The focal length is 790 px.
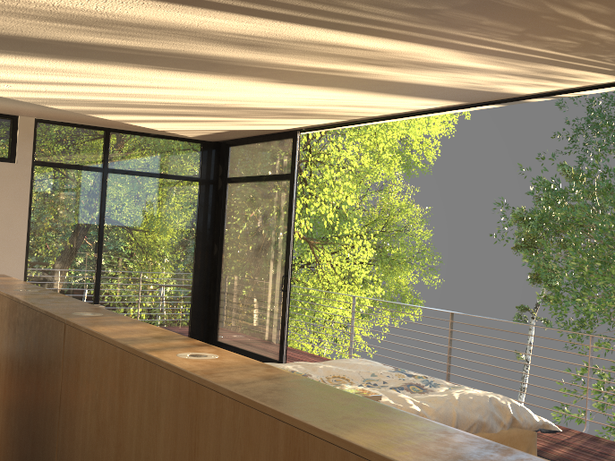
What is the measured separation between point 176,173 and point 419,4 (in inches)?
299

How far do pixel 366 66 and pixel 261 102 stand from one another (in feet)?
4.95

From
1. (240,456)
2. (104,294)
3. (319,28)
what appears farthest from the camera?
(104,294)

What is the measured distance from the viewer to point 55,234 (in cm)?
878

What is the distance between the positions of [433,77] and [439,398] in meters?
1.66

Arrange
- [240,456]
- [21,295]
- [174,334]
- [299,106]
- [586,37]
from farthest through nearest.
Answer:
[299,106] → [21,295] → [174,334] → [586,37] → [240,456]

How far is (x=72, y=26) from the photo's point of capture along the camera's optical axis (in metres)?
2.15

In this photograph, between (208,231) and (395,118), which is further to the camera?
(208,231)

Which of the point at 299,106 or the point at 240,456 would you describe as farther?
the point at 299,106

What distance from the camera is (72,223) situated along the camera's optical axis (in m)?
8.86

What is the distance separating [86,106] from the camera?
4.36m

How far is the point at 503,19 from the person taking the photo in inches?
94.0

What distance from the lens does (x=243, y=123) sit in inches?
263

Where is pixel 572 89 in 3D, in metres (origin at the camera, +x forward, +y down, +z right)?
(5.09, -0.93, 1.74)

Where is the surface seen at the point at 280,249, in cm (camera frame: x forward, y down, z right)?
(829, 20, -28)

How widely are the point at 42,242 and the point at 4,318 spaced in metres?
4.25

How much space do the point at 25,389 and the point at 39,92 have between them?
152 centimetres

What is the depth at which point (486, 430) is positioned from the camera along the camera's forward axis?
13.1ft

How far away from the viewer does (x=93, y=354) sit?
3194 mm

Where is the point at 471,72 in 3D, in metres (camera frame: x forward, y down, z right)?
(3.81, -0.77, 0.80)

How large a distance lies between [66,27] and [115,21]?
0.14m

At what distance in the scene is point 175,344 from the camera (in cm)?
297

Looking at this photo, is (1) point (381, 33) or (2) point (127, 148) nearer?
(1) point (381, 33)
